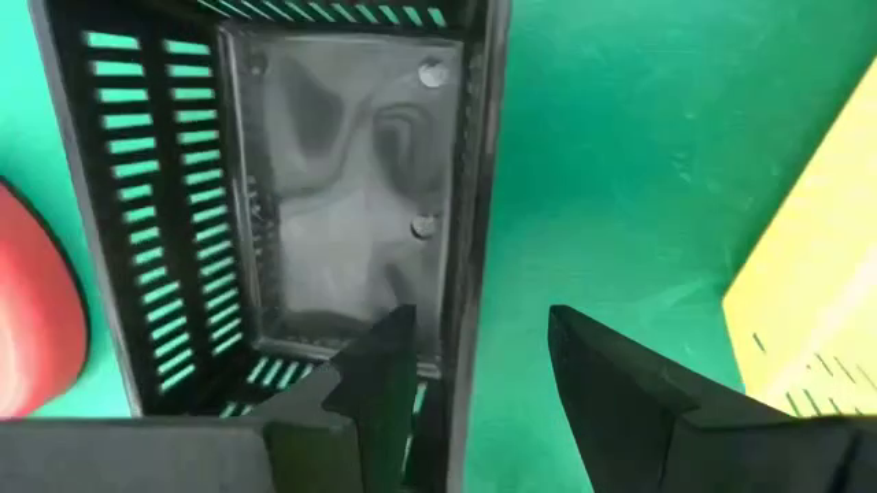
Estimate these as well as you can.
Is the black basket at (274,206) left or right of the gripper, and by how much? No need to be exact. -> Left by 3 in
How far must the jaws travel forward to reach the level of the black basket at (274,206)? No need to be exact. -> Approximately 3 in
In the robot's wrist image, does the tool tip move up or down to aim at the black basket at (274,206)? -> Up
